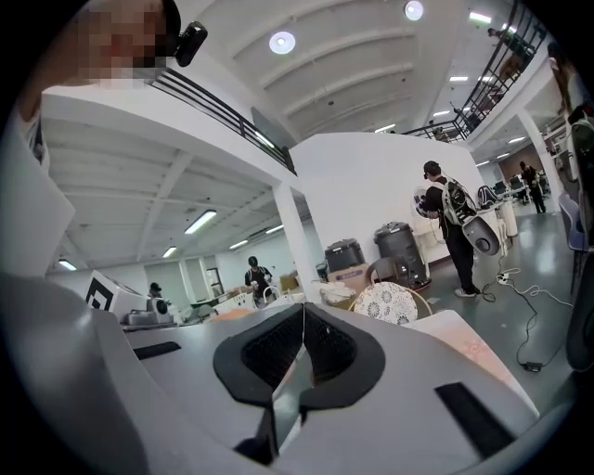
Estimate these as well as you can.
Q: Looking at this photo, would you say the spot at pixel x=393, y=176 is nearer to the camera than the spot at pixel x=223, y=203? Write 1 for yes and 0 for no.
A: 1
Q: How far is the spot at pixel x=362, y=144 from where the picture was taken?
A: 8.3 ft
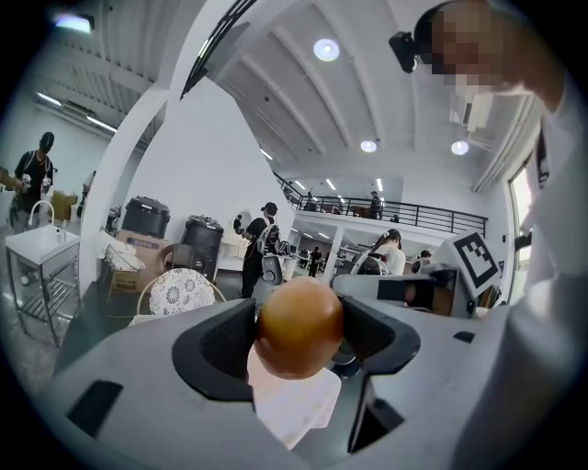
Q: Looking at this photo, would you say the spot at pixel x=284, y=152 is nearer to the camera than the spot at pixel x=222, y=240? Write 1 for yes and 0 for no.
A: 0
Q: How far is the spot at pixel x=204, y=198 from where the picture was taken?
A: 7.4 ft
